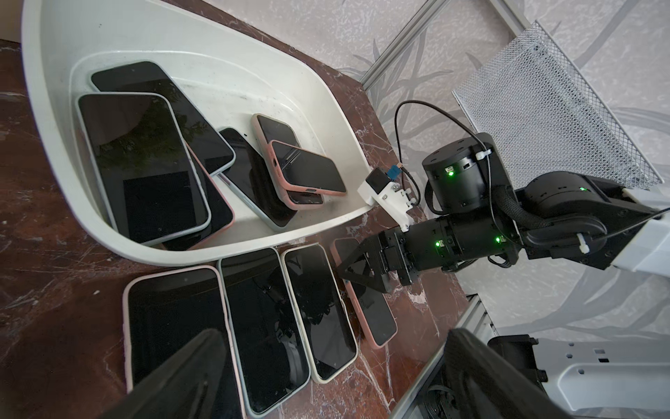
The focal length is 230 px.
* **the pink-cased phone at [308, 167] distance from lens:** 36 centimeters
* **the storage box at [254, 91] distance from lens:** 40 centimeters
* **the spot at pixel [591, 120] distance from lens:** 47 centimeters
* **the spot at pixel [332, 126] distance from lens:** 44 centimeters
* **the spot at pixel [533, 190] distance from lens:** 24 centimeters
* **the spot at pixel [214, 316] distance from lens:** 22 centimeters
